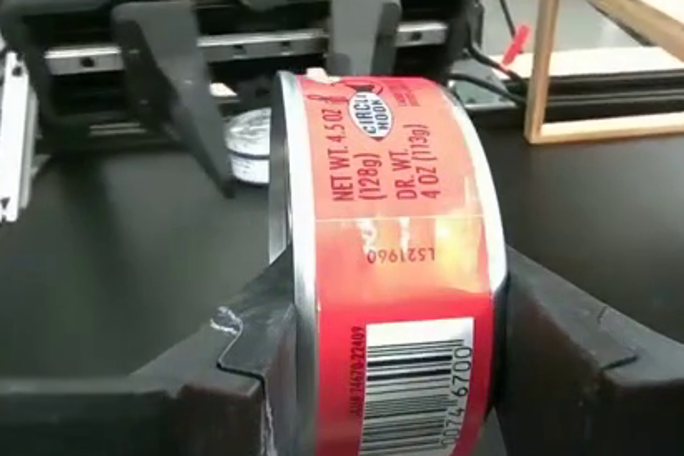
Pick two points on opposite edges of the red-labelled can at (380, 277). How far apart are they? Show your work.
Actual span: about 3.3 cm
Edges: (295, 277), (503, 277)
Span in the image = 503 - 295 = 208 px
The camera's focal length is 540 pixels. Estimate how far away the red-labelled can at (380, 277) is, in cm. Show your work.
Distance = focal length * actual span / span in the image = 540 * 3.3 / 208 = 8.6 cm
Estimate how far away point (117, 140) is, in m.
0.54
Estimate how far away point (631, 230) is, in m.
0.40
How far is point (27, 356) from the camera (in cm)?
32.6
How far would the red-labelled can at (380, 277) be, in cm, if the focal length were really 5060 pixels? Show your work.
Distance = focal length * actual span / span in the image = 5060 * 3.3 / 208 = 80.3 cm
